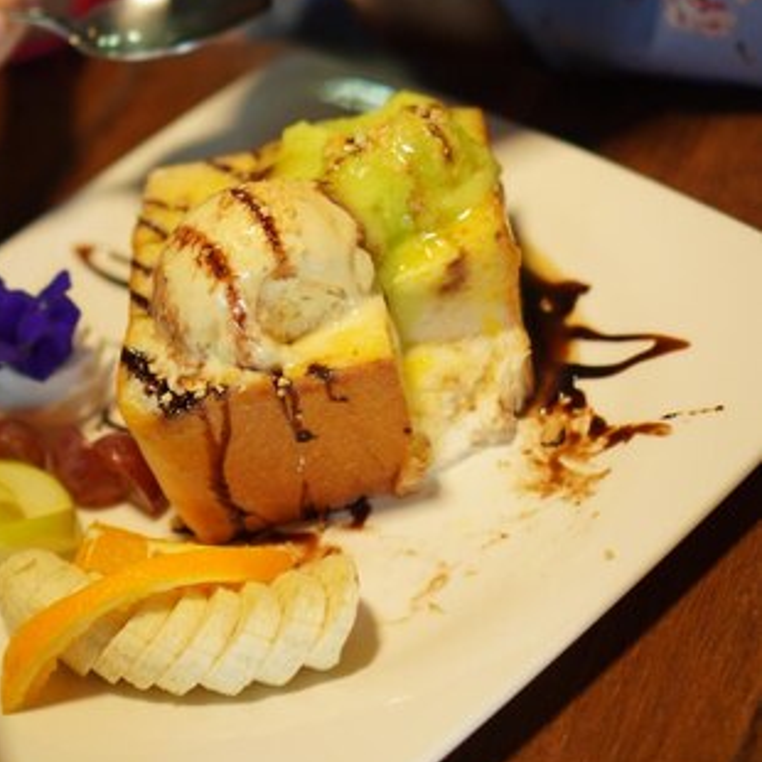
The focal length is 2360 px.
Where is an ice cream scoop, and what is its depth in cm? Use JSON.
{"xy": [256, 276], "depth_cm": 56.3}
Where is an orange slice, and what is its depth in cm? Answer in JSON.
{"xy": [119, 596], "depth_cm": 54.4}
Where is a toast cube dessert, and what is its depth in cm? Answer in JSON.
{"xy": [320, 318], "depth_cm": 57.1}
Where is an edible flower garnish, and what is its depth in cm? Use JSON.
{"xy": [3, 320], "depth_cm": 63.3}
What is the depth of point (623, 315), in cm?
61.1
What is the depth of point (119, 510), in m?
0.61
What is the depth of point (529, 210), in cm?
64.9
